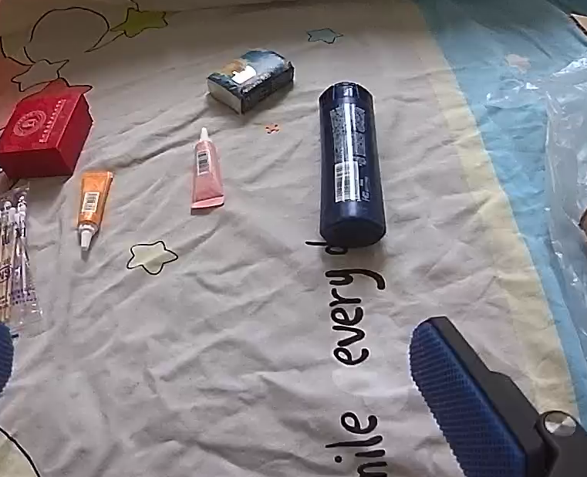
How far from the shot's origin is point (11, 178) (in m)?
0.355

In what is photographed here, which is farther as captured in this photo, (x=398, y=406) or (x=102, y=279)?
(x=102, y=279)

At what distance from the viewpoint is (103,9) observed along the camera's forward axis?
474mm

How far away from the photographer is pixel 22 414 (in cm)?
24.4

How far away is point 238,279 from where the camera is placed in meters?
0.297

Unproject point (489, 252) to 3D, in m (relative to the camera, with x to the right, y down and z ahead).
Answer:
(0.132, 0.011, 0.299)

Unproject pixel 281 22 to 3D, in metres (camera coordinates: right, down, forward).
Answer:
(-0.007, -0.224, 0.460)

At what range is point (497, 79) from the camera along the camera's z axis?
0.394m

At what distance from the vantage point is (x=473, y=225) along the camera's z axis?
312mm

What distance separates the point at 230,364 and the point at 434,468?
13.1 centimetres

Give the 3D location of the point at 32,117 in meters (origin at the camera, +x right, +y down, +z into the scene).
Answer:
(-0.222, -0.101, 0.350)

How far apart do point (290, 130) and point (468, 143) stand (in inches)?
5.69

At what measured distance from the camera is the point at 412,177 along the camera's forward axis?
1.107ft

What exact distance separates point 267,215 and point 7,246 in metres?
0.202

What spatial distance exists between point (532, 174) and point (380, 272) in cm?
15.1

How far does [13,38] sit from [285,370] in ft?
1.673

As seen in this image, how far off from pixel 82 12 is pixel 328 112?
1.128 feet

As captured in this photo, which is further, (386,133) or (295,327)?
(386,133)

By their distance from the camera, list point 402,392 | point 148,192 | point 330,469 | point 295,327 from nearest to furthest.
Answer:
point 330,469, point 402,392, point 295,327, point 148,192

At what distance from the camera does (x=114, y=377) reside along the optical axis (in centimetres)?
26.0

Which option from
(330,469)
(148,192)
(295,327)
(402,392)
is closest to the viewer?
(330,469)

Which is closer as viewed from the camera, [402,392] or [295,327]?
[402,392]

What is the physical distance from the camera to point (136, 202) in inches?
13.18
